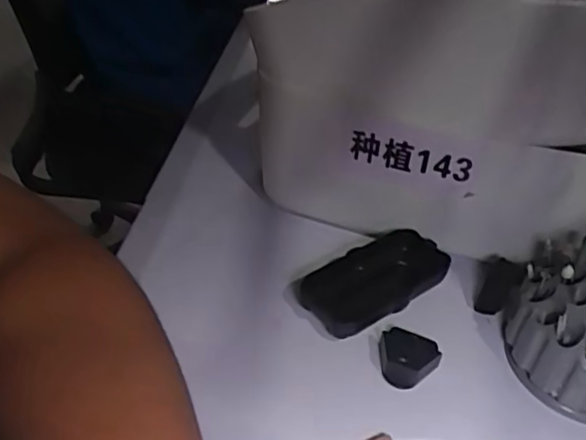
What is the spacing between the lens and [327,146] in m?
0.432

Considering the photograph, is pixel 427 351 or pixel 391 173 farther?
pixel 391 173

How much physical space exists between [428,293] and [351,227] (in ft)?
0.275

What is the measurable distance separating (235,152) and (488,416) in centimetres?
33.1

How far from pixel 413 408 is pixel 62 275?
0.211 m

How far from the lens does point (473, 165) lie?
1.304 ft

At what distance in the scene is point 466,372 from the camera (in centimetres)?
37.7

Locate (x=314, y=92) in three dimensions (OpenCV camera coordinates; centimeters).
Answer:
(1.5, -8.7, 40.8)

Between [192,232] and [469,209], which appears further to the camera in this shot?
[192,232]

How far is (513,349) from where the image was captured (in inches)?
14.97

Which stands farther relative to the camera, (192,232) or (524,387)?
(192,232)

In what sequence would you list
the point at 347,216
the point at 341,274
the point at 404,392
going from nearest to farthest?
the point at 404,392 → the point at 341,274 → the point at 347,216

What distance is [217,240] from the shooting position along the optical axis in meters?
0.504

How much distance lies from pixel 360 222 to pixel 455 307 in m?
0.098

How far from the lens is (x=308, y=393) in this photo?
0.356m

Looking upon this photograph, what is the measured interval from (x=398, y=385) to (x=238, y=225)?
20.1 centimetres

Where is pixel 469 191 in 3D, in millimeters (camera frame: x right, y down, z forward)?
(124, -20, 415)

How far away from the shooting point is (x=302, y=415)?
344 mm

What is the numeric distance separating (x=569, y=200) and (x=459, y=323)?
112mm

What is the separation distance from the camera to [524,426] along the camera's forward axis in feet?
1.139

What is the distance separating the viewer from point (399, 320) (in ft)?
1.323

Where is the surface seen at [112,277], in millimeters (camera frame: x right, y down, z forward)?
(-92, 29, 312)

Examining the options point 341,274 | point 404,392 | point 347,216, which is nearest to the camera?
point 404,392
